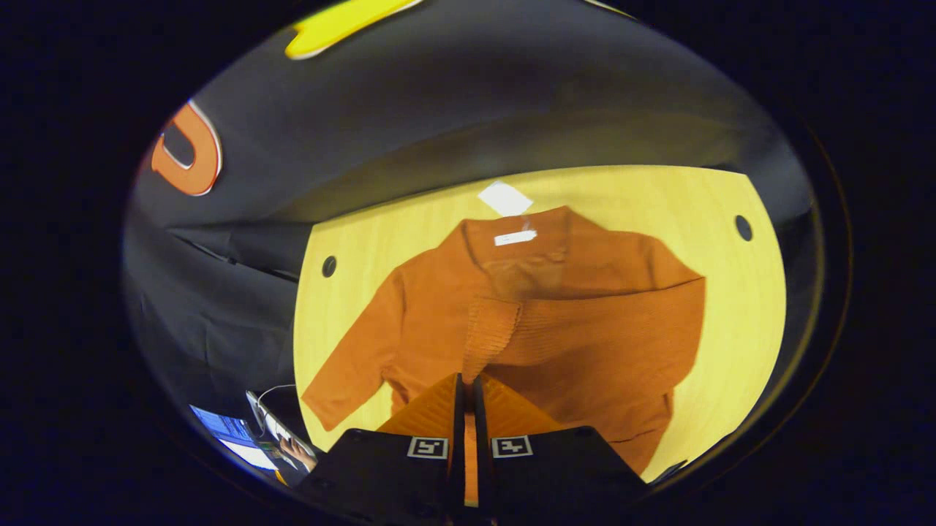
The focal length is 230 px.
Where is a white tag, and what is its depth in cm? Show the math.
Location: (521, 236)
Opposite edges: (494, 241), (536, 234)
Apparent span = sqrt((536 - 494)^2 + (241 - 234)^2) = 43 px
Real span ≈ 6.4 cm
Distance = focal length * real span / apparent span = 230 * 6.4 / 43 = 34.2 cm
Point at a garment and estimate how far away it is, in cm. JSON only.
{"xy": [564, 311], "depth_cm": 25.2}
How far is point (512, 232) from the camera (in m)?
0.34
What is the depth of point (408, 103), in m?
0.18
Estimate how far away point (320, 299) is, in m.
0.47
